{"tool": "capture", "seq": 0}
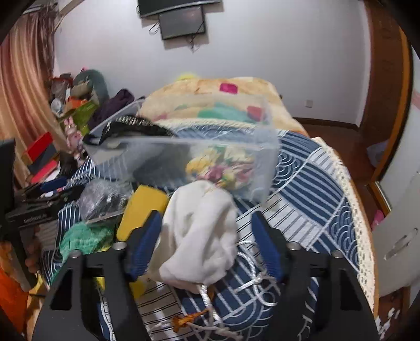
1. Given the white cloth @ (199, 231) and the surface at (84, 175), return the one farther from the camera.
I'd go with the surface at (84, 175).
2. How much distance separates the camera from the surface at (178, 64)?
The surface at (178, 64) sits about 123.0 centimeters away.
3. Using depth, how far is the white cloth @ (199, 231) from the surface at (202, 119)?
27.8 centimeters or so.
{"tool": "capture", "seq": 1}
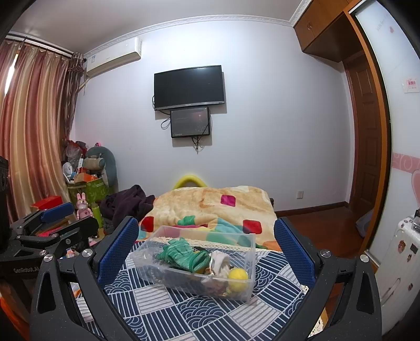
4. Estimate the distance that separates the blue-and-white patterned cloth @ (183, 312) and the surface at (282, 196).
About 173.2 centimeters apart.
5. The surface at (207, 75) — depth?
Close to 141.3 centimeters.
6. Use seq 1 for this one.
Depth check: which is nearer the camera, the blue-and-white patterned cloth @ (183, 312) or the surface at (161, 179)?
Should be the blue-and-white patterned cloth @ (183, 312).
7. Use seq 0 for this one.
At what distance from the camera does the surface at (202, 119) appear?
Looks like 32.9 centimeters.
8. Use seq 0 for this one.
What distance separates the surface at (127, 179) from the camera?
Maybe 20.8 centimeters.
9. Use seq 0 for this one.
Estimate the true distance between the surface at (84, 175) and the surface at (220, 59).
Roughly 144.4 centimeters in a straight line.
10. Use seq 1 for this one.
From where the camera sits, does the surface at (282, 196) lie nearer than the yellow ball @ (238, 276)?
no
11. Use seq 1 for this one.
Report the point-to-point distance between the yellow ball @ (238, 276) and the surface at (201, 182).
It's about 145.0 centimeters.
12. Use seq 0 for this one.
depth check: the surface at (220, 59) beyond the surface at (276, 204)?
yes
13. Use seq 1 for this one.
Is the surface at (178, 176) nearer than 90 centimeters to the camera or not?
no
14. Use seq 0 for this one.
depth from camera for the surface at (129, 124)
The camera is 15.9 centimeters from the surface at (129, 124).
